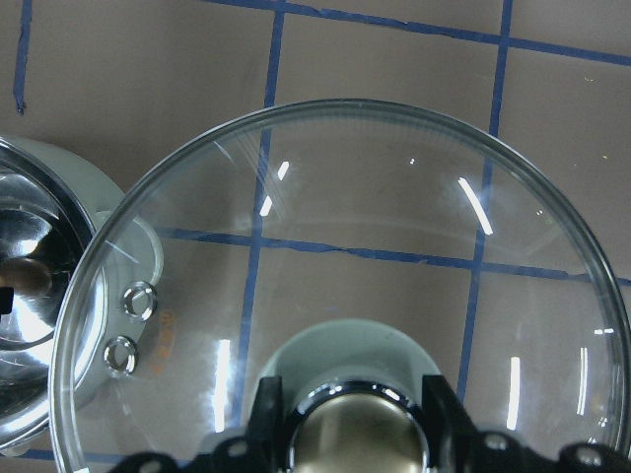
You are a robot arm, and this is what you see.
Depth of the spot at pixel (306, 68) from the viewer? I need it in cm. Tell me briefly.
46.2 centimetres from the camera.

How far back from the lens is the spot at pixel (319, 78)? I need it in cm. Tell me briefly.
Maybe 46.4 centimetres.

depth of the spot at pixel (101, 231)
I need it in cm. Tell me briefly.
18.9 centimetres from the camera.

